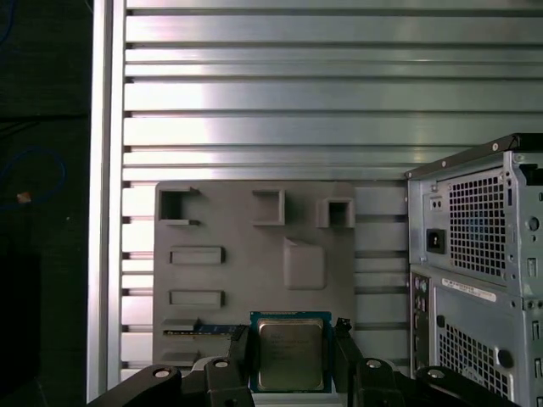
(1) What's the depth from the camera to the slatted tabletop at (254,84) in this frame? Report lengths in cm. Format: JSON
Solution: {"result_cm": 38.3}
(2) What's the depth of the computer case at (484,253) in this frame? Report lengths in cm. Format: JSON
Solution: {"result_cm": 25.9}
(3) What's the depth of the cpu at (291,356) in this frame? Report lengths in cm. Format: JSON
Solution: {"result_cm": 14.9}
